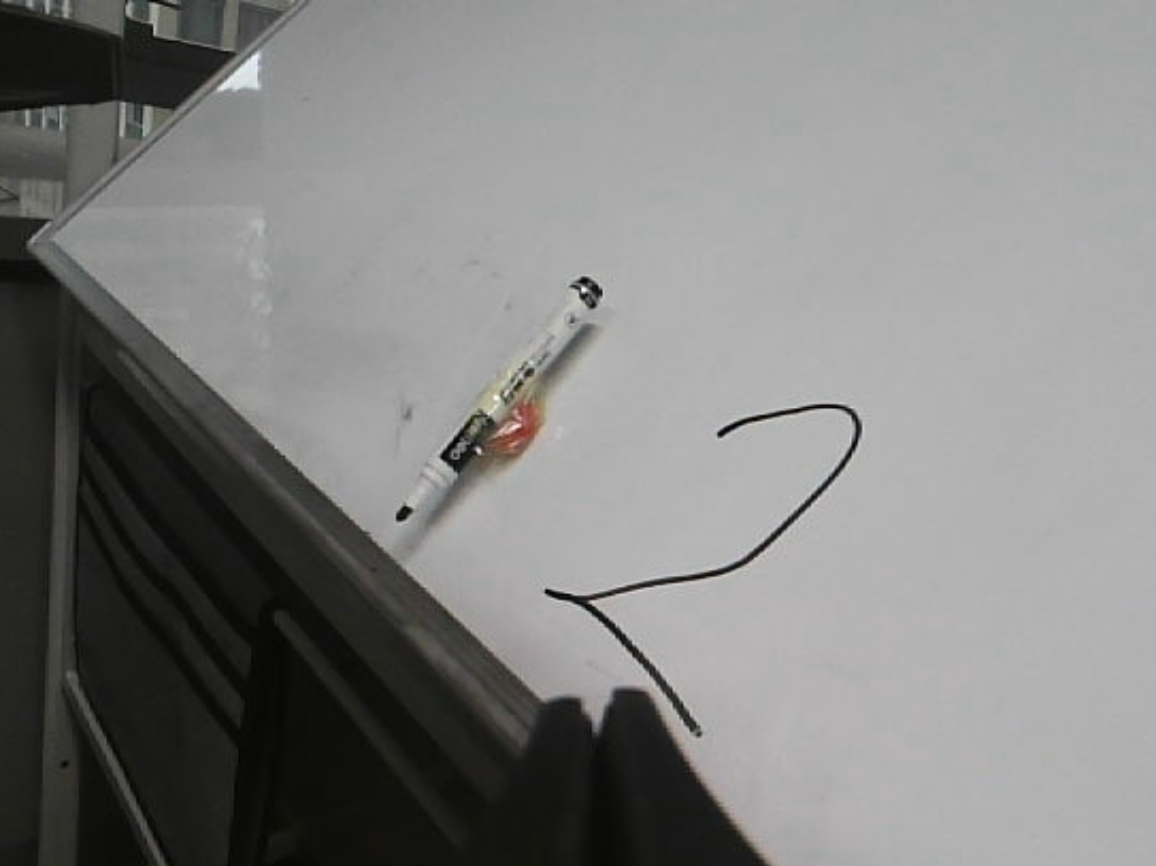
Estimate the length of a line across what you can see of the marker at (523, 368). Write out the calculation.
Physical span ≈ 13.5 cm
Endpoints: (400, 520), (594, 283)
Span in pixels = √((594 - 400)² + (520 - 283)²) = 306 px
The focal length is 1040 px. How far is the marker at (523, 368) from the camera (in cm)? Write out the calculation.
Depth = focal length · physical span / span in pixels = 1040 · 13.5 / 306 = 45.9 cm
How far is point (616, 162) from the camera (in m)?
0.552
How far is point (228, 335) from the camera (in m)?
0.636
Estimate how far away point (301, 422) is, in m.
0.546
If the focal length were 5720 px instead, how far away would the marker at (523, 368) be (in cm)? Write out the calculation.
Depth = focal length · physical span / span in pixels = 5720 · 13.5 / 306 = 252.4 cm
